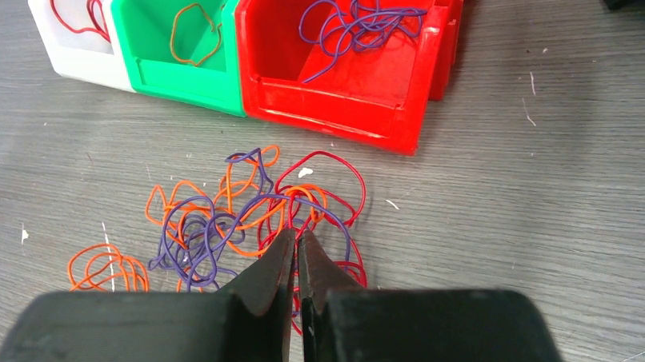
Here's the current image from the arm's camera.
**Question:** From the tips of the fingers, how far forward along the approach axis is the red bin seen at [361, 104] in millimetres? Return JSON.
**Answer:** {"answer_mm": 84}

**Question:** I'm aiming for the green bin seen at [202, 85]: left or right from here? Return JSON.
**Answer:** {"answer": "left"}

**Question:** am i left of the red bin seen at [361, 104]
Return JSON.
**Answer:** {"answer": true}

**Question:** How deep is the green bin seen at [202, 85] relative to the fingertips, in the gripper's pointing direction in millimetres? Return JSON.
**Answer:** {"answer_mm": 143}

